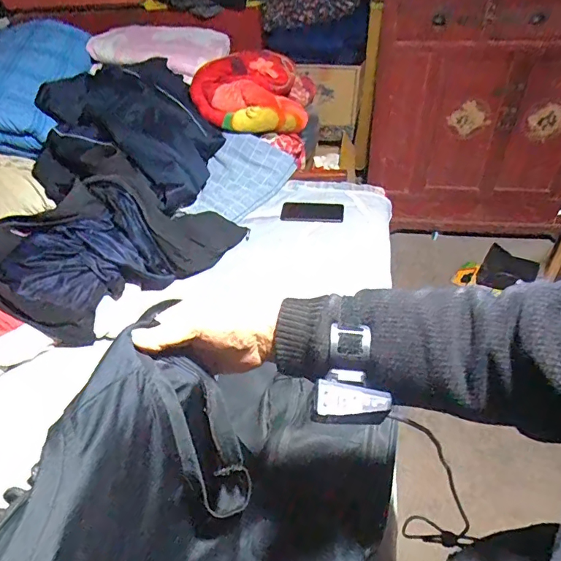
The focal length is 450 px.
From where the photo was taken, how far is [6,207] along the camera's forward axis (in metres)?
1.165

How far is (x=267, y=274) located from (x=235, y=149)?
377mm

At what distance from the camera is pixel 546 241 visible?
6.867ft

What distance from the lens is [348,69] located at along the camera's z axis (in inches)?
63.93

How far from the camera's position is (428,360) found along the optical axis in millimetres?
380

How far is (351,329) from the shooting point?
404 mm

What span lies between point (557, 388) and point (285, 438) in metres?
0.438

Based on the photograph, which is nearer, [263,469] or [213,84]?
[263,469]

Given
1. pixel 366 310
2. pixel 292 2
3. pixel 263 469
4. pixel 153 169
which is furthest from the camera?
pixel 292 2

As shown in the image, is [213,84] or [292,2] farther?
[292,2]

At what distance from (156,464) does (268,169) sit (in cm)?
101.7

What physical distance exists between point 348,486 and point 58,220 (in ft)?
2.409

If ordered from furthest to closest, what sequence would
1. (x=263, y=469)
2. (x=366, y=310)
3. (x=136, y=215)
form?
(x=136, y=215) → (x=263, y=469) → (x=366, y=310)

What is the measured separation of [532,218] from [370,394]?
1.965 m

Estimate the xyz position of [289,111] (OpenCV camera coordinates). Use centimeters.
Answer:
(2.8, -51.7, 136.9)

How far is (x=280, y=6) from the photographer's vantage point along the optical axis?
5.785 ft

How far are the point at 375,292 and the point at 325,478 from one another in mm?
375

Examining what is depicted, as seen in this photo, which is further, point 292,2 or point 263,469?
point 292,2

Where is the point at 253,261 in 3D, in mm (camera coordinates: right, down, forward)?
(-78, -55, 1315)

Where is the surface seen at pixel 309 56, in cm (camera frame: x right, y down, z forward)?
(11.7, -91.0, 182.1)

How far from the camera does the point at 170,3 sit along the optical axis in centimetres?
178.3

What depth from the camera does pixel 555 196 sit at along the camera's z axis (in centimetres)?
188.6

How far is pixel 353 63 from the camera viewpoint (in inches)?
64.00
